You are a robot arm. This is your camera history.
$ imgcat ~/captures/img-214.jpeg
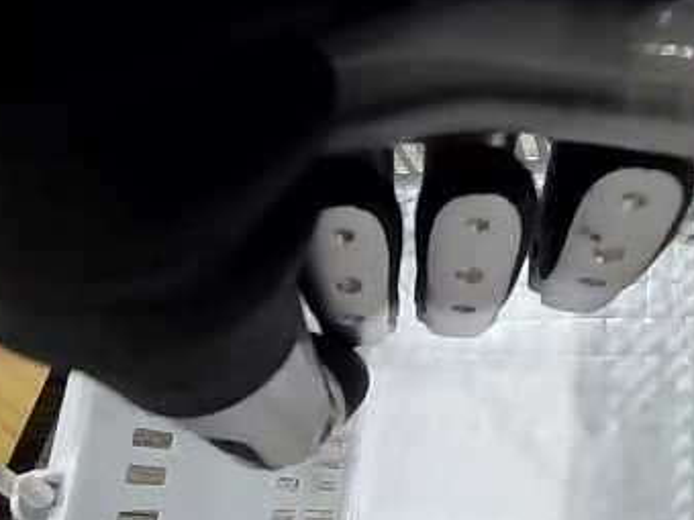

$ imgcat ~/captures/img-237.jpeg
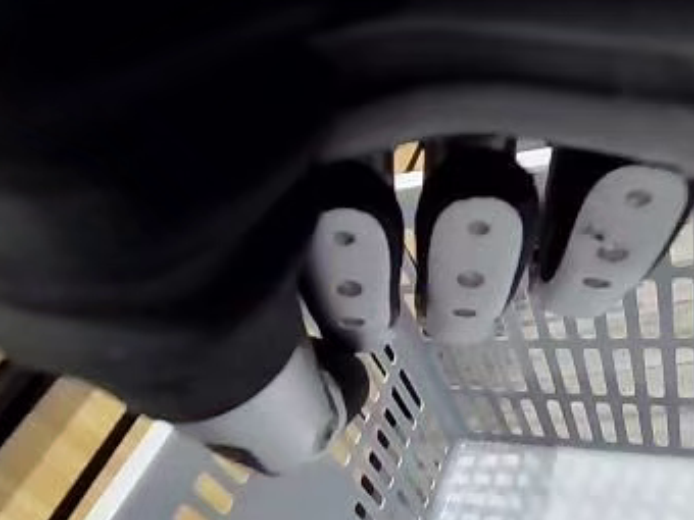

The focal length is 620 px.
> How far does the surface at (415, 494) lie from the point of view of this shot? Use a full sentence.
In camera coordinates, the surface at (415, 494) has a depth of 0.336 metres.
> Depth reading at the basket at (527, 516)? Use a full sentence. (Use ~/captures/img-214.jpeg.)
The camera is separated from the basket at (527, 516) by 0.311 metres.
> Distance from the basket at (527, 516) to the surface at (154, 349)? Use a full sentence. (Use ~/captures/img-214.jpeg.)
From the surface at (154, 349) to the basket at (527, 516) it is 0.297 metres.
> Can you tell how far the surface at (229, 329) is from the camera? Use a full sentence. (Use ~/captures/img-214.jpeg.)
The image puts the surface at (229, 329) at a depth of 0.070 metres.
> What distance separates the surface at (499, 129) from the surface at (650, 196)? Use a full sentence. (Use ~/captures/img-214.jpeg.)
The distance separating the surface at (499, 129) and the surface at (650, 196) is roughly 0.027 metres.
